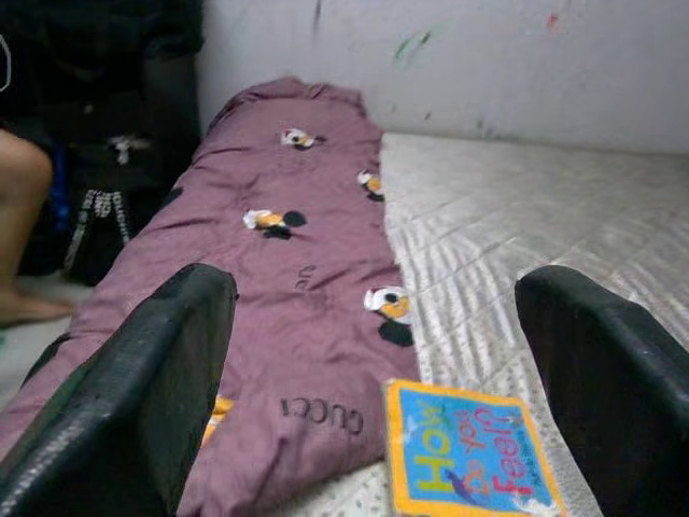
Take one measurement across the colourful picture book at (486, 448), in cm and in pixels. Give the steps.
Physical span ≈ 16.6 cm
Endpoints: (388, 448), (543, 448)
Apparent span = 543 - 388 = 155 px
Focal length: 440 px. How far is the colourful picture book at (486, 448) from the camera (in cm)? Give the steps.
Depth = focal length · physical span / apparent span = 440 · 16.6 / 155 = 47.1 cm
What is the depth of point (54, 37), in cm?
100.2
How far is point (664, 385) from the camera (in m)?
0.061
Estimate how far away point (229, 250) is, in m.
0.713
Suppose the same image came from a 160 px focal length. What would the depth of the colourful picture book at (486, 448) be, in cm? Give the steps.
Depth = focal length · physical span / apparent span = 160 · 16.6 / 155 = 17.1 cm
